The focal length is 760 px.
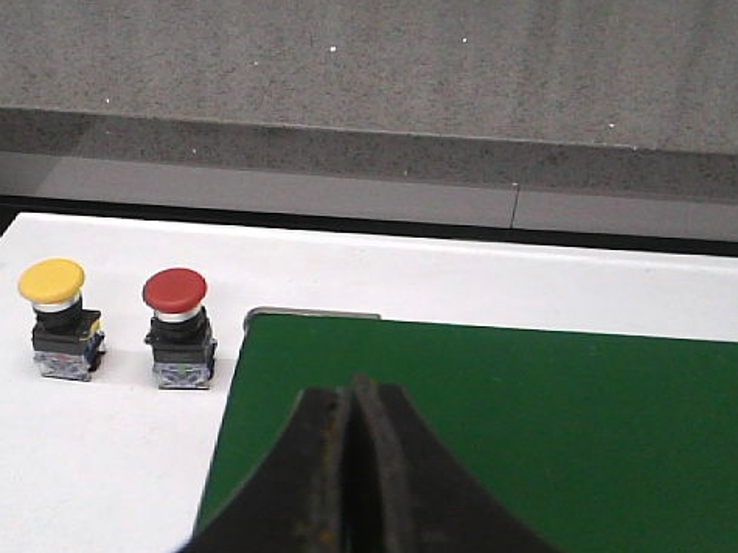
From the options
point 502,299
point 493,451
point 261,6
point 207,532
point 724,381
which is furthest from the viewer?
point 261,6

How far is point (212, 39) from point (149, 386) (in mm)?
359

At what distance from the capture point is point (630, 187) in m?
0.594

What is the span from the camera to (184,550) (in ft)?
0.231

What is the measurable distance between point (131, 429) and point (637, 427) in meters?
0.292

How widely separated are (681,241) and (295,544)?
0.615 meters

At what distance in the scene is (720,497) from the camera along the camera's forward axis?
0.363m

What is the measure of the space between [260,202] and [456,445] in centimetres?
32.1

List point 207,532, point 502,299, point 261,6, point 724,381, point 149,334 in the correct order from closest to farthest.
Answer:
1. point 207,532
2. point 724,381
3. point 149,334
4. point 502,299
5. point 261,6

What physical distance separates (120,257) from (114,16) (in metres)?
0.279

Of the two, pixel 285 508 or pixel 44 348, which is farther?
pixel 44 348

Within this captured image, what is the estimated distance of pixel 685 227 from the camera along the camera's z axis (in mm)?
615

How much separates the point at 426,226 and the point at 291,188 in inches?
4.59

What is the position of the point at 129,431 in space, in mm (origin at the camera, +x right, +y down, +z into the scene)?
(-147, 95, 468)

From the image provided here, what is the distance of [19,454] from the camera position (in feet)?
1.476

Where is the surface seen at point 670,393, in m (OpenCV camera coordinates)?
(0.159, 0.062, 0.412)

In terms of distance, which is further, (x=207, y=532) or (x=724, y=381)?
(x=724, y=381)

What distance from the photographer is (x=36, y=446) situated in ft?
1.491

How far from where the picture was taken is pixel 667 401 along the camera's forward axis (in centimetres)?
40.8

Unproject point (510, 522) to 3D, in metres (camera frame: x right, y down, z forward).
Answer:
(0.013, 0.023, 0.074)

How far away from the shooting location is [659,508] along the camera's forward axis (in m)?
0.357

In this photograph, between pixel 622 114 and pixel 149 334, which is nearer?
pixel 149 334

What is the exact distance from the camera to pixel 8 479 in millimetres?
436
